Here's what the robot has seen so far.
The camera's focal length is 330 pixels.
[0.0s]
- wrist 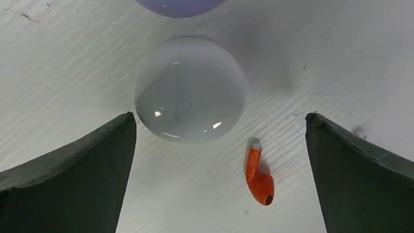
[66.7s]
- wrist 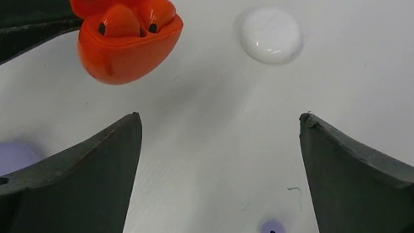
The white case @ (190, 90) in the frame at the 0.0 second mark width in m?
0.050 meters
